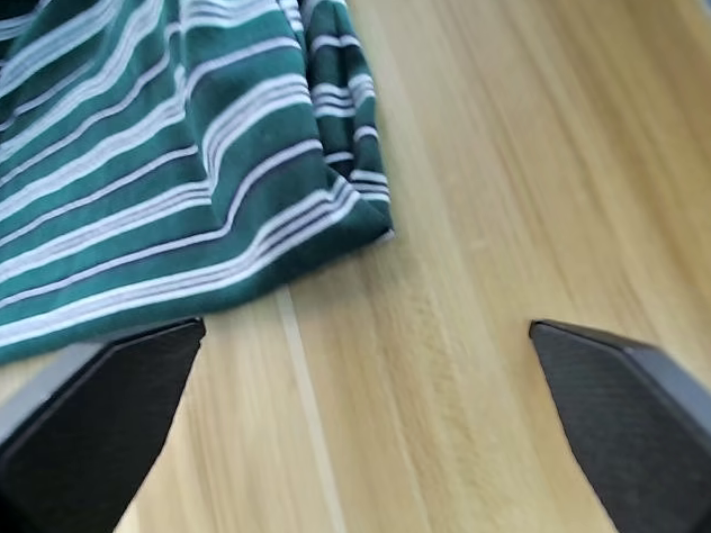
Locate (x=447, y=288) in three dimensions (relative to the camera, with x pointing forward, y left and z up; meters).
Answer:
(0.115, -0.031, -0.008)

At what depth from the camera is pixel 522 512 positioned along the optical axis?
0.097 metres

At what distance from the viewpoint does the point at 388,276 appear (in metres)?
0.122

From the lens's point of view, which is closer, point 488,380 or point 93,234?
point 488,380

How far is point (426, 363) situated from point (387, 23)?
0.128 metres

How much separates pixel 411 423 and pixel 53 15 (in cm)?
29.5

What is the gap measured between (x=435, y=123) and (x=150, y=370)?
0.116 metres

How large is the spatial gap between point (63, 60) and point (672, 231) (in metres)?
0.299

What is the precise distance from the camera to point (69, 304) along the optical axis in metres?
0.167

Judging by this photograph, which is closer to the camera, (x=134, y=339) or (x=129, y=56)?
(x=134, y=339)

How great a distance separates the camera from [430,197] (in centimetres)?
12.1

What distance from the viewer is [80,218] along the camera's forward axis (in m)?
0.178

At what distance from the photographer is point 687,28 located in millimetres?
101

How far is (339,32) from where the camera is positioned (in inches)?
5.43

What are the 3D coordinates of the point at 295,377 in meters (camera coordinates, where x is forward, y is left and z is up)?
(0.131, 0.023, -0.043)

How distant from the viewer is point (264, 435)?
13.2 cm

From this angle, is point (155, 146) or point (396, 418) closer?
point (396, 418)
